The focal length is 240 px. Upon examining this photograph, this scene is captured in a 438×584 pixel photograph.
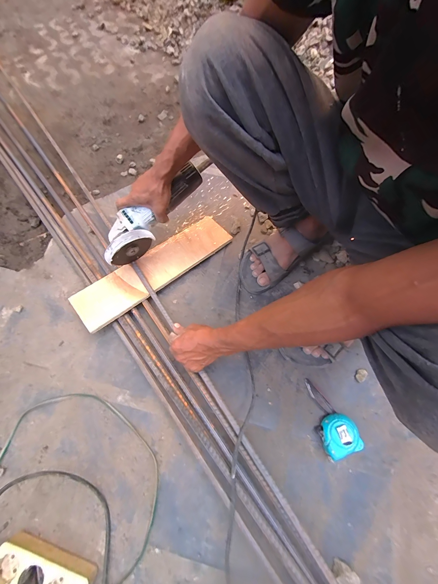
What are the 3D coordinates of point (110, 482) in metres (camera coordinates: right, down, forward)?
(-0.202, 0.356, 0.453)

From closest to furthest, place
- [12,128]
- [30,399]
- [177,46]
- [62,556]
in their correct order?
[62,556]
[30,399]
[12,128]
[177,46]

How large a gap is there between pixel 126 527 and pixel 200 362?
0.32 m

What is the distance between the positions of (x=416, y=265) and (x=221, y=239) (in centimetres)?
48.7

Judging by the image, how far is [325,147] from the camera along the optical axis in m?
0.35

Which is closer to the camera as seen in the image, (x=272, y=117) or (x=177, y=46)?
(x=272, y=117)

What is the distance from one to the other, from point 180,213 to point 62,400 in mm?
498

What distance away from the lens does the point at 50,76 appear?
1.00 meters

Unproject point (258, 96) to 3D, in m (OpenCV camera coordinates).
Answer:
(0.046, -0.228, 0.283)

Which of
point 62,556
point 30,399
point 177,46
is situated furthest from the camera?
point 177,46

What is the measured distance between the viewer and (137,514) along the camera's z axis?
0.44 meters

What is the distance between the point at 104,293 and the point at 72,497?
38.6cm

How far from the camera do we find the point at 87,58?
1.04 metres

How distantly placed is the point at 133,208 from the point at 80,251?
229mm

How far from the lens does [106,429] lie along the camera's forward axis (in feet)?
1.60

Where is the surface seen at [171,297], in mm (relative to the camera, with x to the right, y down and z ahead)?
(-118, 14, 600)

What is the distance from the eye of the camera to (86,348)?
0.55 m

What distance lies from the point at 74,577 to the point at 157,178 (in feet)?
2.21

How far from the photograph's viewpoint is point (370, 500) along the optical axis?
0.45m

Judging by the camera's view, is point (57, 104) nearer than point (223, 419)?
No

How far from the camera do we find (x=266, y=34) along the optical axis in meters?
0.27

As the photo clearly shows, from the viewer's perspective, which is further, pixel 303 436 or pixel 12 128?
pixel 12 128

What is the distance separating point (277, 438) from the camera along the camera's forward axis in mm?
483
